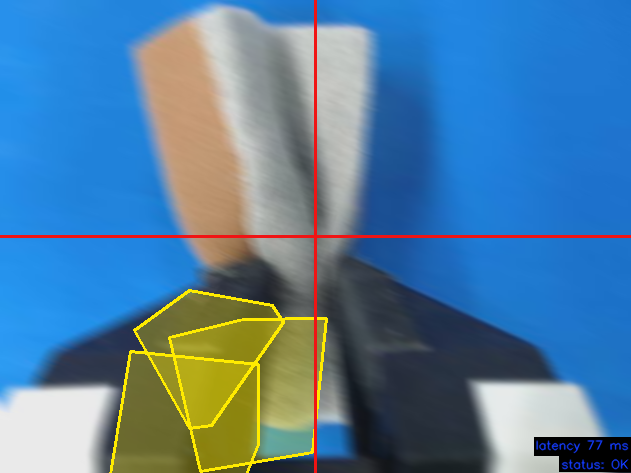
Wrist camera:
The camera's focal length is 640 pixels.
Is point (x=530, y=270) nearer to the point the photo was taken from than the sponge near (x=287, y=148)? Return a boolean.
False
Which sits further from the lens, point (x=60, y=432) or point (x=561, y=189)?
Point (x=561, y=189).
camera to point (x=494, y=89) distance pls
18.2 centimeters.
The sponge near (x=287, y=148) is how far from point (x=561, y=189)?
8.4 centimeters.
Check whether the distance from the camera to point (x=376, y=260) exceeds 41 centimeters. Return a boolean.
False
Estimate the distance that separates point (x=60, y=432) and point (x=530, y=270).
14.7 centimeters.
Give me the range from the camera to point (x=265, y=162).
14.7 centimeters.
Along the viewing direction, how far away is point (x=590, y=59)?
18.4 centimeters.
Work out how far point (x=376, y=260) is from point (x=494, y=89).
5.9 centimeters.
